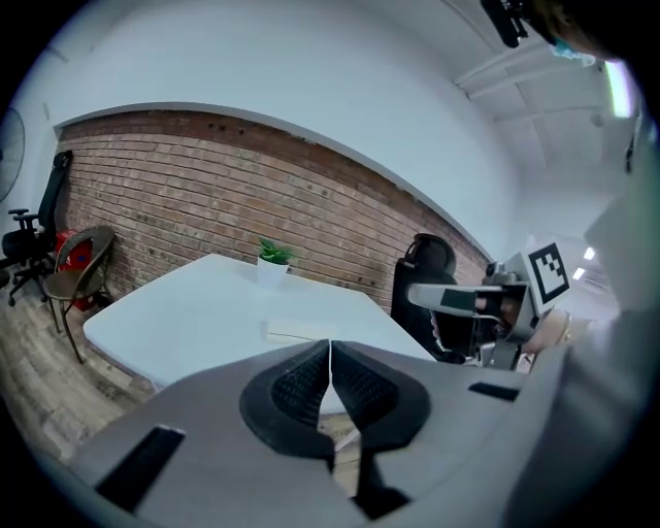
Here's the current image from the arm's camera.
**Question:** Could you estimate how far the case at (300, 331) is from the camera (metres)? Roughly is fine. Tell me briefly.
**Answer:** The distance from the camera to the case at (300, 331) is 0.35 m.

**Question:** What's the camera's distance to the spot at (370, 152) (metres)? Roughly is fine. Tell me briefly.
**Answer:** The range from the camera to the spot at (370, 152) is 0.70 m.

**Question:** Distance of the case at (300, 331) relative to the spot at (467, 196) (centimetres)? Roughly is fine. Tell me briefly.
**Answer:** The Euclidean distance from the spot at (467, 196) to the case at (300, 331) measures 150 cm.

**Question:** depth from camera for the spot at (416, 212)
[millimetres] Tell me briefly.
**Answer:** The estimated depth of the spot at (416, 212) from the camera is 1012 mm.

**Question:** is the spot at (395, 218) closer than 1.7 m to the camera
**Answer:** Yes

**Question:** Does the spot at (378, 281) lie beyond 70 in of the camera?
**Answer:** No

